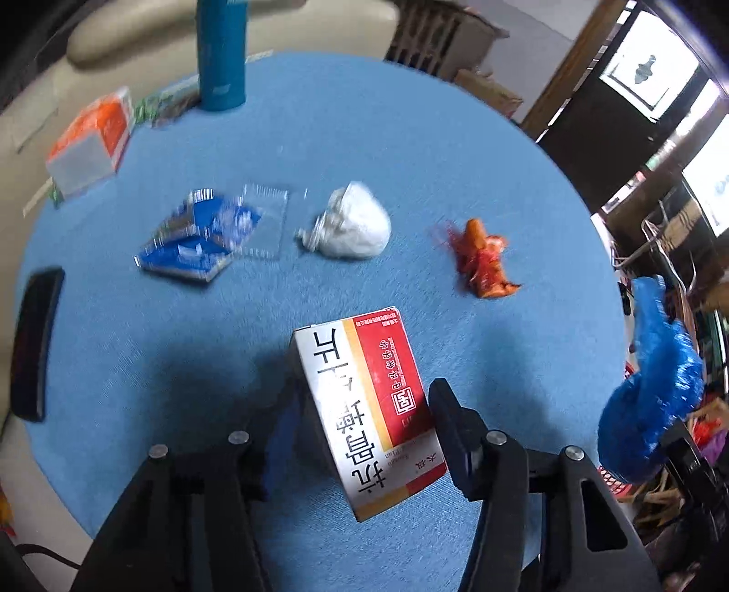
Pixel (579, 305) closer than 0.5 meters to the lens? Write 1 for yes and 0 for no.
1
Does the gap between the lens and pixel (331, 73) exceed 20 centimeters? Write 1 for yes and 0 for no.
1
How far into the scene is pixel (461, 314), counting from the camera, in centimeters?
20.9 centimeters.
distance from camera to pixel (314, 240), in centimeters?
19.0 centimeters.
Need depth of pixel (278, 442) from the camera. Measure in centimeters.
8.0 centimeters.
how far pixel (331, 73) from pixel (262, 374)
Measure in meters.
0.495 meters.
